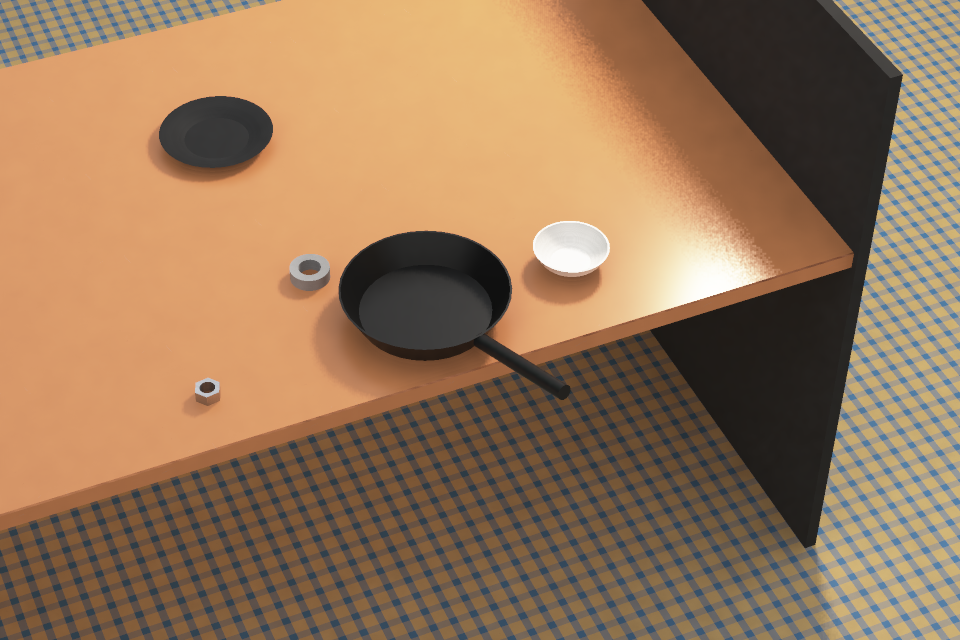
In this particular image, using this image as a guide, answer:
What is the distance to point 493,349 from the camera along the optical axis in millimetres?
2807

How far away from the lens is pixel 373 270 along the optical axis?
2.962m

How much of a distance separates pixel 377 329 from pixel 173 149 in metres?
0.492

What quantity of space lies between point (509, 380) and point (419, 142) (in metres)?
0.681

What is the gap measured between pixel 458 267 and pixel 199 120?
52.0 centimetres

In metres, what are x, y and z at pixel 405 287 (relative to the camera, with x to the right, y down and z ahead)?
(-0.105, -0.046, 2.956)

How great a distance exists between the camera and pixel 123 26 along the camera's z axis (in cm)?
449.1

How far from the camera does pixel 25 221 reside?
3.056 meters

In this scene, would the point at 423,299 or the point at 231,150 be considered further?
the point at 231,150

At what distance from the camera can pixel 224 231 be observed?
3.044 m

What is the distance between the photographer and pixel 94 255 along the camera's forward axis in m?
3.004

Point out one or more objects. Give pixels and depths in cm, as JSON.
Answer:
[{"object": "pan", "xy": [434, 300], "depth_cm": 293.8}, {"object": "nut", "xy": [207, 386], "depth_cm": 280.8}]

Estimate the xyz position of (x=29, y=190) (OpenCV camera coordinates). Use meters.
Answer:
(-0.667, -0.192, 3.106)

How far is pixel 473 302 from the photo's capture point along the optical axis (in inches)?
115.56

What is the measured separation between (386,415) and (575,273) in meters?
0.825

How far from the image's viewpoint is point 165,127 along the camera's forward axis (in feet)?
10.464

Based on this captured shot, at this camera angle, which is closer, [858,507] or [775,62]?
[775,62]
